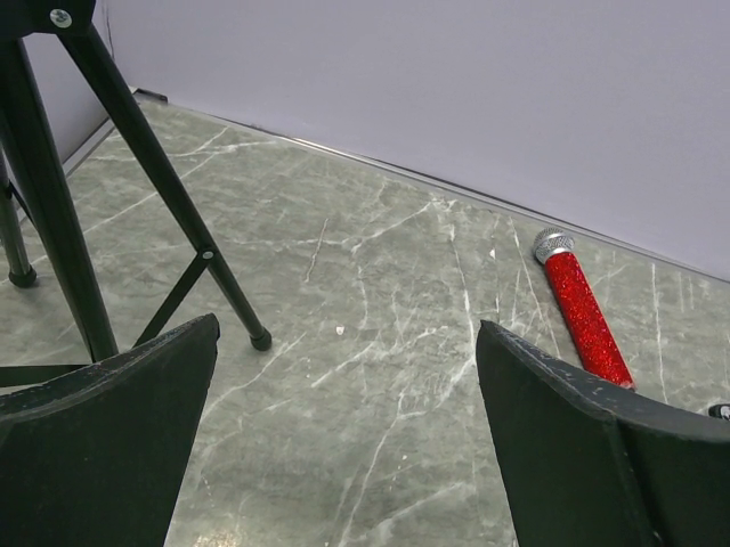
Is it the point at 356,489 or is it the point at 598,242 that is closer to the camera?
the point at 356,489

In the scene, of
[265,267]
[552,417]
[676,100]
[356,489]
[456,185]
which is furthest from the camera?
[456,185]

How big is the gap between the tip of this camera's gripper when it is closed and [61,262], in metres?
0.180

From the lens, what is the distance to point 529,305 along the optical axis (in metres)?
0.548

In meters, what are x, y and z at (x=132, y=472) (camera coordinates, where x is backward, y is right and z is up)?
(-0.096, -0.050, -0.043)

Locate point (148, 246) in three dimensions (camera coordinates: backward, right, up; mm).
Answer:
(-452, -218, 30)

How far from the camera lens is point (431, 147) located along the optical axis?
2.090 ft

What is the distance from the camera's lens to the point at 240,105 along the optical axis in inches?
24.72

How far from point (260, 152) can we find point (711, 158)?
59.7cm

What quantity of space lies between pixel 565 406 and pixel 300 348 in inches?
14.18

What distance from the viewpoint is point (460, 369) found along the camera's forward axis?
1.514 feet

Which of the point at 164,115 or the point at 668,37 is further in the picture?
the point at 164,115

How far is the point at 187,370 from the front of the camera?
125 millimetres

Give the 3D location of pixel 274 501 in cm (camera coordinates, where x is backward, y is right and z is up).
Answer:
(-33.9, -6.8, -17.3)

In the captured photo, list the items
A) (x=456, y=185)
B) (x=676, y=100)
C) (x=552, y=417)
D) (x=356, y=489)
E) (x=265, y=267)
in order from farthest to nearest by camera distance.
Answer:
(x=456, y=185) > (x=676, y=100) > (x=265, y=267) > (x=356, y=489) > (x=552, y=417)

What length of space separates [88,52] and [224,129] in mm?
459

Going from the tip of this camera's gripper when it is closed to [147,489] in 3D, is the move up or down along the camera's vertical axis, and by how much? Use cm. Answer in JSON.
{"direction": "down", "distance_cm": 3.2}

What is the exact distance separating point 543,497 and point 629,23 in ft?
1.867

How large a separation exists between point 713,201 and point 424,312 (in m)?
0.476

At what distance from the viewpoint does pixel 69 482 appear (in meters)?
0.076

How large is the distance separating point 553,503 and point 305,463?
12.10 inches

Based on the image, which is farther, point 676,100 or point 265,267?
point 676,100

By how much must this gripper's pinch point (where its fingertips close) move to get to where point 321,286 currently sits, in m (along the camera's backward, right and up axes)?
(-0.331, -0.040, 0.007)

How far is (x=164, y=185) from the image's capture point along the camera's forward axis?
0.227 m

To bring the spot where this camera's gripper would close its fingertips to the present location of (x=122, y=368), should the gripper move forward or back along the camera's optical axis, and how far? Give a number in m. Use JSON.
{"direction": "back", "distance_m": 0.051}

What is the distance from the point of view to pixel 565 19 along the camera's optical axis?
1.615 feet

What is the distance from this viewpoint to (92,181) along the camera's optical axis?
48.5cm
